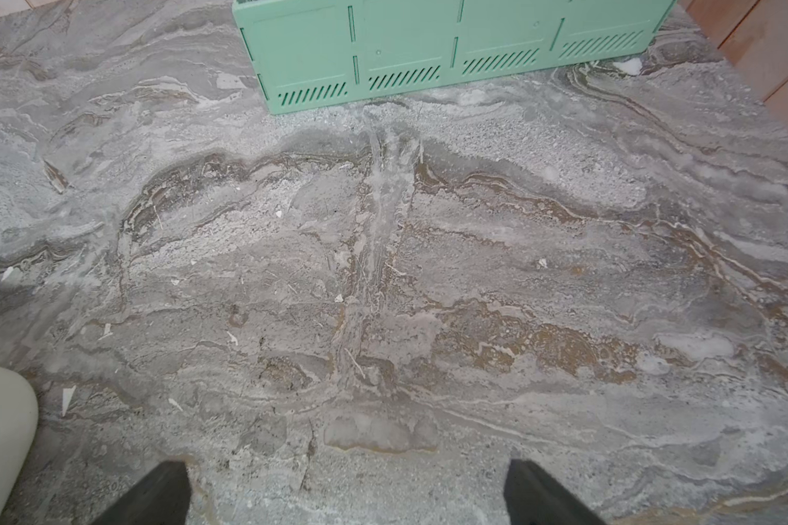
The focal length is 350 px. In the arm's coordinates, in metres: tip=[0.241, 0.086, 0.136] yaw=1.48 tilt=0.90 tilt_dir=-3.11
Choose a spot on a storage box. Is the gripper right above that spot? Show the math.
Storage box: at (409, 30)
Spot straight below the gripper: (384, 464)
Error right in the picture ≈ 0.034 m
Error up in the picture ≈ 0.279 m
Picture right, in the arm's axes = (cos(yaw), sin(yaw)) = (cos(1.48), sin(1.48)) = (0.091, 0.996)
Picture up, in the arm's axes = (-sin(yaw), cos(yaw)) = (-0.996, 0.091)
Move = error right × picture right + error up × picture up = 0.034 × (0.091, 0.996) + 0.279 × (-0.996, 0.091) = (-0.275, 0.059) m
Goal = tip + move = (0.241, 0.086) + (-0.275, 0.059) = (-0.034, 0.145) m
Distance to move = √((-0.275)² + 0.059²) = 0.281 m
Lined up (within 0.02 m)? 0.281 ≥ 0.02, so no
